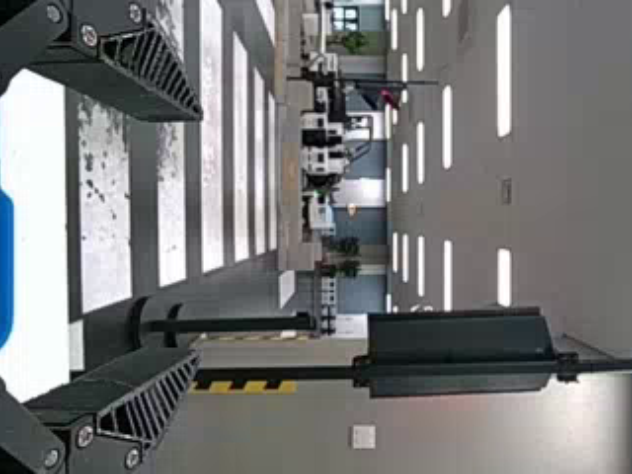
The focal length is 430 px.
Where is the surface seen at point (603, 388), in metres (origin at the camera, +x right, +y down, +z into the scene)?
(1.590, 0.840, 2.220)

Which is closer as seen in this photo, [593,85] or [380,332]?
[380,332]

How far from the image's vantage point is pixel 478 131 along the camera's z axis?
16.697ft

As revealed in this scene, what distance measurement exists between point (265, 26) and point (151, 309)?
476.8 cm

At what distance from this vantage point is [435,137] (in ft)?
24.664

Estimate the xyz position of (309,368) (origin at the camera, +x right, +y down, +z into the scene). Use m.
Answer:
(-0.023, 0.488, 1.594)

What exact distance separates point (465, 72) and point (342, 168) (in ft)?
16.432

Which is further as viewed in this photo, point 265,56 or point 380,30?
point 380,30

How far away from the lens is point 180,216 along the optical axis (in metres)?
2.882

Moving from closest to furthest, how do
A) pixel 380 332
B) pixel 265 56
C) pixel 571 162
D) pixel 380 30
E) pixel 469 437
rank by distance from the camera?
pixel 380 332 → pixel 469 437 → pixel 571 162 → pixel 265 56 → pixel 380 30

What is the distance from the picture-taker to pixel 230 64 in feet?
13.318

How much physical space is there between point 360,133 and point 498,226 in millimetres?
8597

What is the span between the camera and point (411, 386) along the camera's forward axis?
167.2cm

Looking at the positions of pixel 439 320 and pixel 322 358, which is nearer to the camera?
pixel 439 320

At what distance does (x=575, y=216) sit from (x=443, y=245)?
420.0 centimetres

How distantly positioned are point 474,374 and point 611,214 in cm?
165.5

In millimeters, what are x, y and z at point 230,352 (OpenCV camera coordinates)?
(-542, 739, 2786)

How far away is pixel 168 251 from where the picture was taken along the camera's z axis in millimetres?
2696

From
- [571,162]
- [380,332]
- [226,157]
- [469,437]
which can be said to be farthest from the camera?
[226,157]

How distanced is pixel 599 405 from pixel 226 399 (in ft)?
6.754

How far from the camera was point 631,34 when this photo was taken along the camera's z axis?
2266mm

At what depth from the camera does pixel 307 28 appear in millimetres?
9423

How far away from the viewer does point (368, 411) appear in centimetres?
232.5
